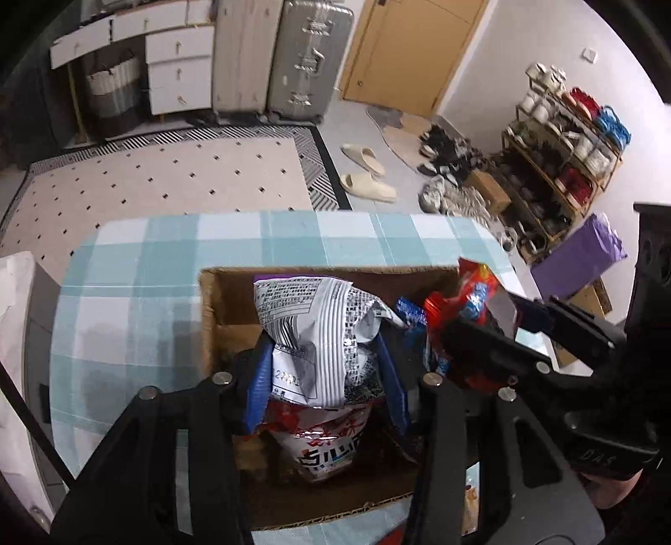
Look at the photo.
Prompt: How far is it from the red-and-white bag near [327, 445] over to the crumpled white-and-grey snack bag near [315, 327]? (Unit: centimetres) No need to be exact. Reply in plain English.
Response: The direct distance between the red-and-white bag near [327, 445] and the crumpled white-and-grey snack bag near [315, 327] works out to 9 centimeters.

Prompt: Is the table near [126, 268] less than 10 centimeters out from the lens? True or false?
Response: false

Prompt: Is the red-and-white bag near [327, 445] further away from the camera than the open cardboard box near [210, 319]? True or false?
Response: false

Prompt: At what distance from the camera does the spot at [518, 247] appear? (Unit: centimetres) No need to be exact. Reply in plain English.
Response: The camera sees the spot at [518, 247] at a depth of 144 centimeters.

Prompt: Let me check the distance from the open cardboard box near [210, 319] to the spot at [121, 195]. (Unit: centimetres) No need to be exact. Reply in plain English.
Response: The direct distance between the open cardboard box near [210, 319] and the spot at [121, 195] works out to 128 centimeters.

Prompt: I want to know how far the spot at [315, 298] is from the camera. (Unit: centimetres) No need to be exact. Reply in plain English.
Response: Along the camera's viewing axis, the spot at [315, 298] is 12 centimeters out.

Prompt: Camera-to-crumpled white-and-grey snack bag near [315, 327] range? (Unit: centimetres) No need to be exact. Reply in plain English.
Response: The depth of the crumpled white-and-grey snack bag near [315, 327] is 11 centimeters.

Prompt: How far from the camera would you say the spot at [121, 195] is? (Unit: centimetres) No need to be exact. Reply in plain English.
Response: In camera coordinates, the spot at [121, 195] has a depth of 95 centimeters.

